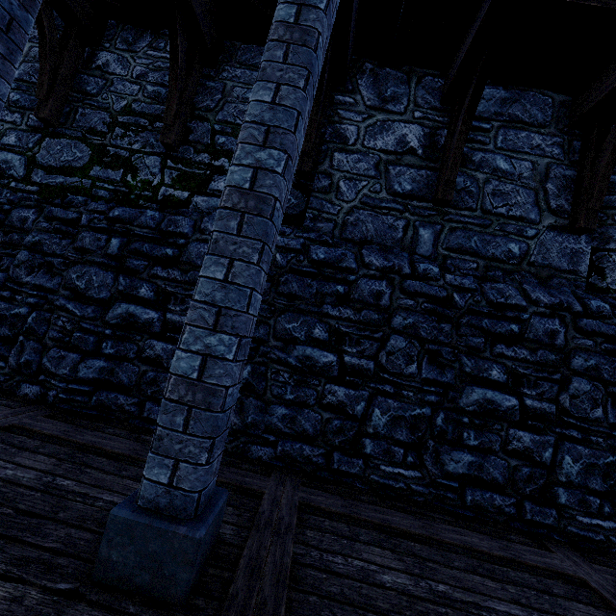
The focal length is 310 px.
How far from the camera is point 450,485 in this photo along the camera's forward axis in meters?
3.52

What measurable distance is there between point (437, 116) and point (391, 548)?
543 cm

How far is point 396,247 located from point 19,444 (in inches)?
186

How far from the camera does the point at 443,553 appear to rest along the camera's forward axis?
8.86 feet

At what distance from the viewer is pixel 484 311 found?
155 inches

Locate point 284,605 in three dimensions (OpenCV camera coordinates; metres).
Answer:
(-0.14, 1.71, 1.76)

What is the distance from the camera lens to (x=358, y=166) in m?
4.57

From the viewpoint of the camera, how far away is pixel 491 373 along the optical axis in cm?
373

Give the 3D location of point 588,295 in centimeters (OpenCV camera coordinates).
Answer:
(379, -18, 416)

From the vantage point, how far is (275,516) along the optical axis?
8.56 ft

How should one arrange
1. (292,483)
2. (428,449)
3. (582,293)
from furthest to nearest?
(582,293)
(428,449)
(292,483)

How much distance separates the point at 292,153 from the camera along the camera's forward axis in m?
2.06

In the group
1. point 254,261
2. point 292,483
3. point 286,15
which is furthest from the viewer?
point 292,483

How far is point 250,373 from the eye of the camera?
12.4 feet

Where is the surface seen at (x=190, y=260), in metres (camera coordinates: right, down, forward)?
(-1.60, -0.65, 4.19)

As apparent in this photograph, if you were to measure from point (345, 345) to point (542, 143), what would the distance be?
13.7 ft

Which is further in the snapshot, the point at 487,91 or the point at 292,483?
the point at 487,91

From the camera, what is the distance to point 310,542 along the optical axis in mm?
2432

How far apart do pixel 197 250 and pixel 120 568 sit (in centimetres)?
339

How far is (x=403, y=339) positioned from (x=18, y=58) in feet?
14.7

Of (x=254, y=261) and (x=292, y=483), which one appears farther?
(x=292, y=483)

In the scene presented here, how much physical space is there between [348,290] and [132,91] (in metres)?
4.78

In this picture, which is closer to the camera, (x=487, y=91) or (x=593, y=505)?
(x=593, y=505)
